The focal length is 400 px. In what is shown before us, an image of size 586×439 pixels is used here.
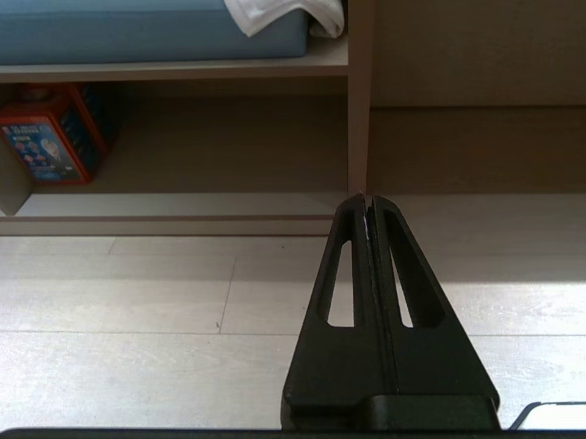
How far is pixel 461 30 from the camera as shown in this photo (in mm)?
1048

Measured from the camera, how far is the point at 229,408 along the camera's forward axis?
0.71 meters

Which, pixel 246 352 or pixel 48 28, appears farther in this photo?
pixel 246 352

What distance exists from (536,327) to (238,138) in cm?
84.3

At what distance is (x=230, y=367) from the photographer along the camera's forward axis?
75.6 cm

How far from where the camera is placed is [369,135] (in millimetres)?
1162

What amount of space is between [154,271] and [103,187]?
26.7cm

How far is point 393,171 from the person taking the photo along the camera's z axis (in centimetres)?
105.7

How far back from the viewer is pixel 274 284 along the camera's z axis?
867mm

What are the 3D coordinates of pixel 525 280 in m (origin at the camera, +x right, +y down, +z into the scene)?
(0.498, 0.130, 0.798)

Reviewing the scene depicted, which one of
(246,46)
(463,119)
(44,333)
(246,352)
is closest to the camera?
(246,46)

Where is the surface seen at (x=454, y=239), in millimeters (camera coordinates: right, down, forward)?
(378, 45, 889)

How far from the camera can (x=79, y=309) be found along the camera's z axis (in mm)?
882

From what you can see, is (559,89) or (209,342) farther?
(559,89)

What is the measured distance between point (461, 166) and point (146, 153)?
84.5cm

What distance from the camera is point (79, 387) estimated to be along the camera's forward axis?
767 mm

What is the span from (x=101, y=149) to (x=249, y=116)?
1.304 ft

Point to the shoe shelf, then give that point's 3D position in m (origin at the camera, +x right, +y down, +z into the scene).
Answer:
(171, 205), at (-0.277, -0.034, 0.956)
